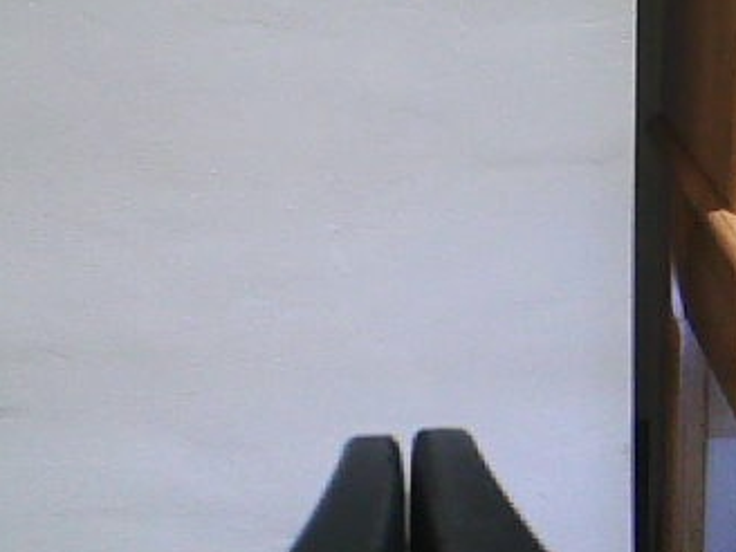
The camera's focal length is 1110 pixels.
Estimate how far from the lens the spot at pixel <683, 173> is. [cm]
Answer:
81.4 cm from the camera.
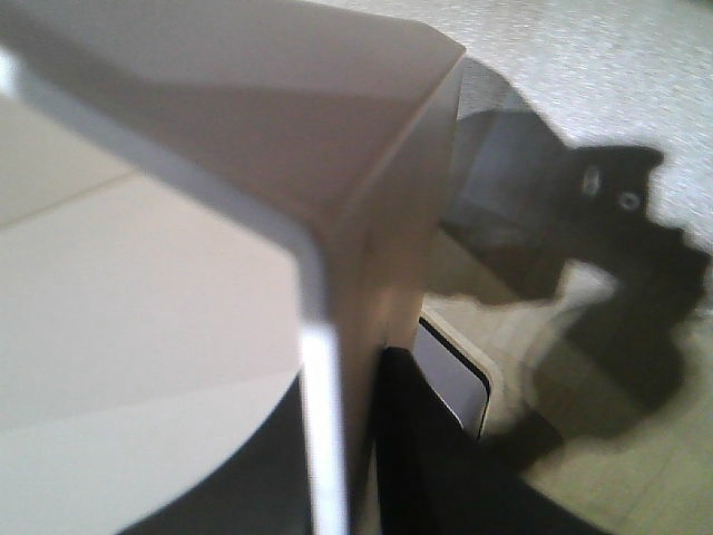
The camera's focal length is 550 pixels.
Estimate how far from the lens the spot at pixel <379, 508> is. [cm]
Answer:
10.2 cm from the camera.
